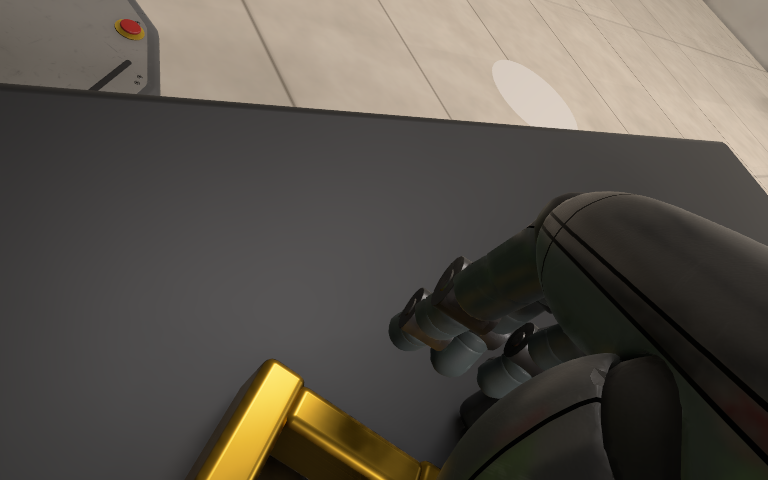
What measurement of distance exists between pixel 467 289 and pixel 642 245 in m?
0.08

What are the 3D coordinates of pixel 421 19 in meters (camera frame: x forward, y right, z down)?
(2.272, 0.140, -0.823)

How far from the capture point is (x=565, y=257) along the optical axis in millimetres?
118

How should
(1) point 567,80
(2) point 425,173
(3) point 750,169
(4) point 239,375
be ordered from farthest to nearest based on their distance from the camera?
1. (3) point 750,169
2. (1) point 567,80
3. (2) point 425,173
4. (4) point 239,375

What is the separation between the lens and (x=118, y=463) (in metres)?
0.20

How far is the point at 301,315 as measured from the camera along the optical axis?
0.920 ft

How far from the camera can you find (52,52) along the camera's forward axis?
898mm

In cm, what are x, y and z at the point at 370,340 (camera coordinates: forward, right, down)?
(29.4, -0.7, 4.9)

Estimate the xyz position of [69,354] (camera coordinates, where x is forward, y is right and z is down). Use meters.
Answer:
(0.216, -0.112, 0.041)

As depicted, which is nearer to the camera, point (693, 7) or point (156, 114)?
point (156, 114)

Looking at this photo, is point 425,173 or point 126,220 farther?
point 425,173

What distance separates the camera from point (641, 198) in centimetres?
12.2

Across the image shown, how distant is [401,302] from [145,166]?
0.14 m

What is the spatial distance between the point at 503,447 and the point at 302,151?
27.8cm

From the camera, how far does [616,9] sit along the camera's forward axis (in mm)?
3949

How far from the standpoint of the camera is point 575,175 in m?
0.52

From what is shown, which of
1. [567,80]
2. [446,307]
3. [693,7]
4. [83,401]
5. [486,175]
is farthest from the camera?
[693,7]

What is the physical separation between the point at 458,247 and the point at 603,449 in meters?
0.29

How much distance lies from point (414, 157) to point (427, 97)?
1.61 meters

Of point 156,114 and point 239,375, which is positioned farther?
point 156,114

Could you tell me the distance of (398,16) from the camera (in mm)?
2183

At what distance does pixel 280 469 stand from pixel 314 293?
0.09m

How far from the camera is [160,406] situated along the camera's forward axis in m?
0.22
